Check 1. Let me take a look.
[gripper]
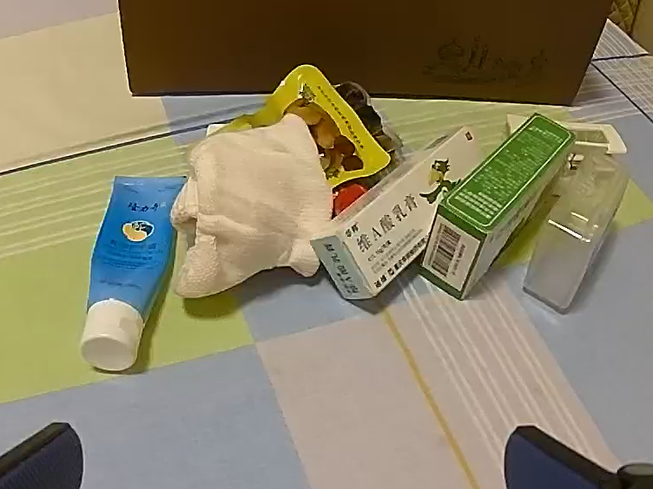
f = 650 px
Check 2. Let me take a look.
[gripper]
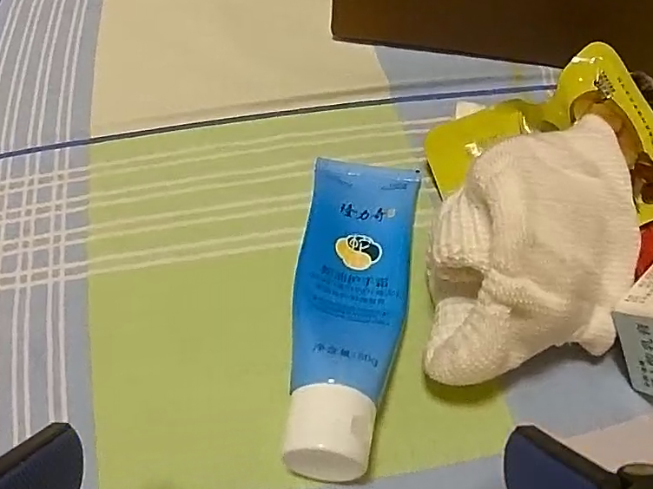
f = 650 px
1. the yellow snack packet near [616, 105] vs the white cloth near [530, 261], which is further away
The yellow snack packet.
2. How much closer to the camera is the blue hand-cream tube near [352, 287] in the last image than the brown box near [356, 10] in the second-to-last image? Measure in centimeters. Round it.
16 cm.
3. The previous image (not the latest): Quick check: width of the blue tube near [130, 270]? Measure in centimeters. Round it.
4 cm.
